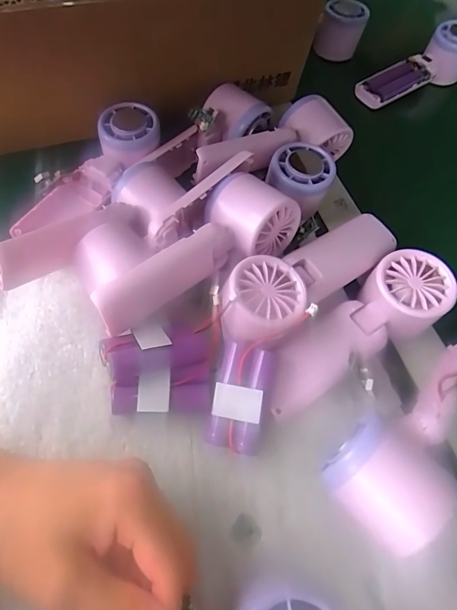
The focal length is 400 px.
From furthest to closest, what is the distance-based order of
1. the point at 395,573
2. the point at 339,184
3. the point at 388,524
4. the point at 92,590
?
the point at 339,184, the point at 395,573, the point at 388,524, the point at 92,590

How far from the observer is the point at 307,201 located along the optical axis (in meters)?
0.348

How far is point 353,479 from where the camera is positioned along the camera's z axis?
0.240m

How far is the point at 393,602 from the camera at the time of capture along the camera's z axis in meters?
0.256

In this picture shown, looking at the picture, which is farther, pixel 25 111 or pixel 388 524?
pixel 25 111

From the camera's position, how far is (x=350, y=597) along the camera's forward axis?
257 mm

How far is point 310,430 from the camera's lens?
11.36 inches

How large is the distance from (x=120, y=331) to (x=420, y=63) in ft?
1.602

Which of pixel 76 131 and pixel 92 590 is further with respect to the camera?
pixel 76 131

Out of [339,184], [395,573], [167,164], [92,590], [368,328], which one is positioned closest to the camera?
[92,590]

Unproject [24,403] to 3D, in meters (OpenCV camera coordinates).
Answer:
(-0.142, 0.067, 0.270)

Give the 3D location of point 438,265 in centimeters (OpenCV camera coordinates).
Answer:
(15.1, -3.1, 30.9)

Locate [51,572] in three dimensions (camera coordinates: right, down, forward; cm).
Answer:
(-8.0, 11.7, 18.3)

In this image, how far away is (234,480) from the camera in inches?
10.83

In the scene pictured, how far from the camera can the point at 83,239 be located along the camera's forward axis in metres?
0.270

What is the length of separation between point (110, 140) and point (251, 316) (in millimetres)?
201

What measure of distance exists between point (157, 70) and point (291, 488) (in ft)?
1.184

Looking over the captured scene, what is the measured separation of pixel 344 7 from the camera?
18.47 inches

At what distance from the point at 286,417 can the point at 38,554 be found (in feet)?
0.543

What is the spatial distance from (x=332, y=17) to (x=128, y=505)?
0.554 metres

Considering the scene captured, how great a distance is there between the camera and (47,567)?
0.184 m

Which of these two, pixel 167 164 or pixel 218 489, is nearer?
pixel 218 489

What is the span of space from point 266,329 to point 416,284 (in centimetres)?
12.2
